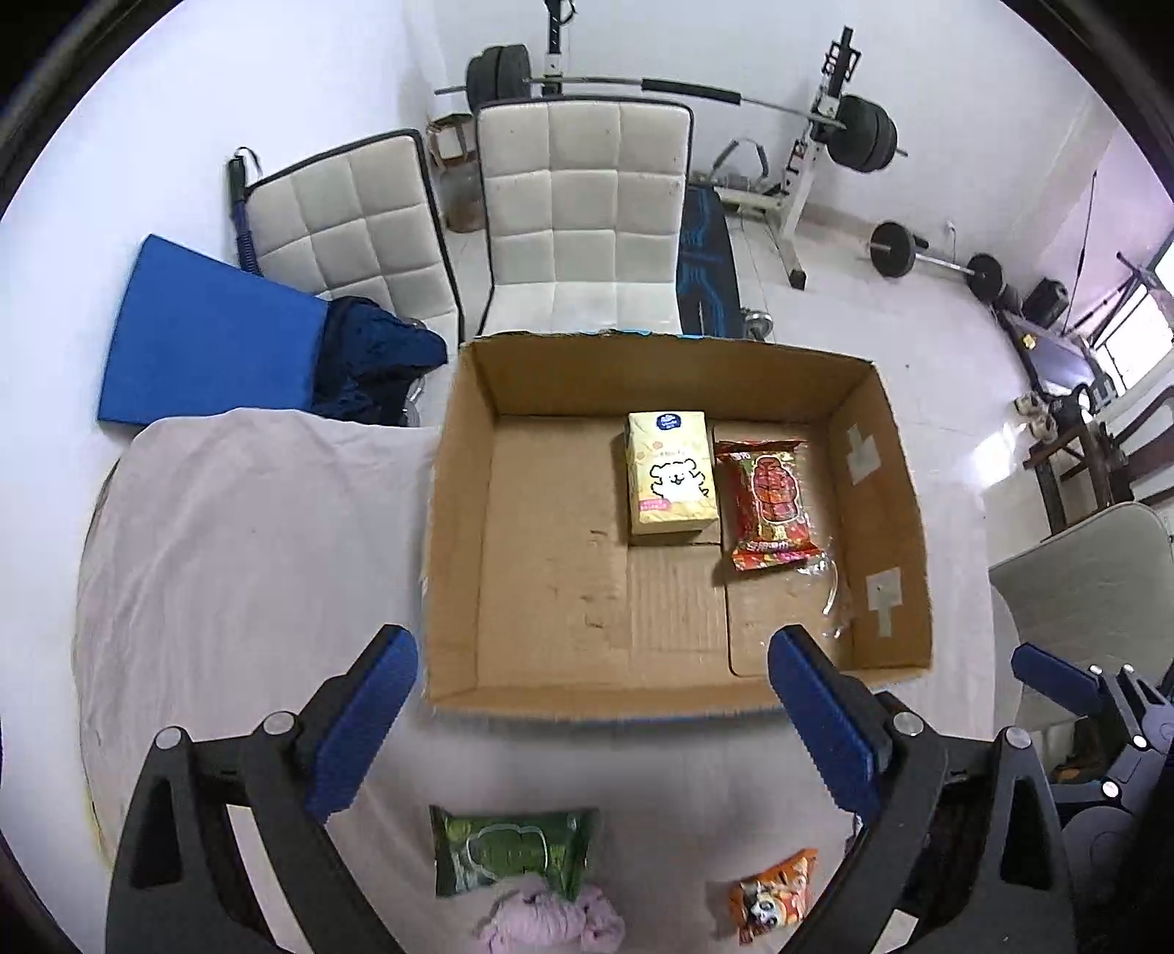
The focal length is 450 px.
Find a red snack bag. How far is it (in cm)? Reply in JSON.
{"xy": [771, 503], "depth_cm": 34.2}
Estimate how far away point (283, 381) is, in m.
0.642
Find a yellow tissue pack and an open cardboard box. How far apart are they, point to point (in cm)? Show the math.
Yellow tissue pack: pixel (670, 475), depth ≈ 33.5 cm
Open cardboard box: pixel (456, 529), depth ≈ 29.5 cm
Gap across the image ≈ 15.5 cm
Depth gap = 33.5 - 29.5 = 4.0 cm
Distance = sqrt(gap across the image^2 + depth gap^2) = sqrt(15.5^2 + 4.0^2) = 16.0 cm
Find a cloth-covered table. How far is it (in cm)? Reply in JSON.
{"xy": [243, 551], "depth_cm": 34.3}
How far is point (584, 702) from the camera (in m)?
0.255
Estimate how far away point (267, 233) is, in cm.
57.5
